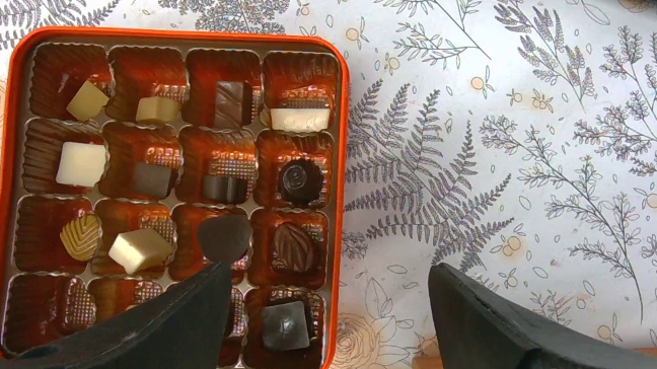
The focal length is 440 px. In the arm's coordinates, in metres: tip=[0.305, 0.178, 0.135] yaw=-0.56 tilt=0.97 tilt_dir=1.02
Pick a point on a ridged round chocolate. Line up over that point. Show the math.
Ridged round chocolate: pixel (301, 178)
Spot straight below the gripper: (334, 268)
Gap right in the picture ≈ -0.020 m
Gap up in the picture ≈ 0.053 m
Picture right, in the arm's axes = (cos(yaw), sin(yaw)) = (cos(-0.56), sin(-0.56)) = (0.847, -0.531)
Picture up, in the arm's axes = (-sin(yaw), cos(yaw)) = (0.531, 0.847)
Move = gap right * picture right + gap up * picture up = -0.020 * (0.847, -0.531) + 0.053 * (0.531, 0.847) = (0.011, 0.056) m
Target = tip + move = (0.305, 0.178) + (0.011, 0.056) = (0.316, 0.234) m
Distance to move = sqrt(0.011^2 + 0.056^2) = 0.057 m
Lined up before moving (within 0.02 m)? 0.057 >= 0.02, so no
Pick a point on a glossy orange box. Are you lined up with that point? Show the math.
Glossy orange box: pixel (54, 294)
Spot straight below the gripper: (334, 268)
Gap right in the picture ≈ -0.167 m
Gap up in the picture ≈ -0.015 m
Picture right, in the arm's axes = (cos(yaw), sin(yaw)) = (cos(-0.56), sin(-0.56)) = (0.847, -0.531)
Picture up, in the arm's axes = (-sin(yaw), cos(yaw)) = (0.531, 0.847)
Move = gap right * picture right + gap up * picture up = -0.167 * (0.847, -0.531) + (-0.015) * (0.531, 0.847) = (-0.149, 0.076) m
Target = tip + move = (0.305, 0.178) + (-0.149, 0.076) = (0.156, 0.254) m
Distance to move = sqrt((-0.149)^2 + 0.076^2) = 0.167 m
Lined up (within 0.02 m)? 0.167 >= 0.02, so no
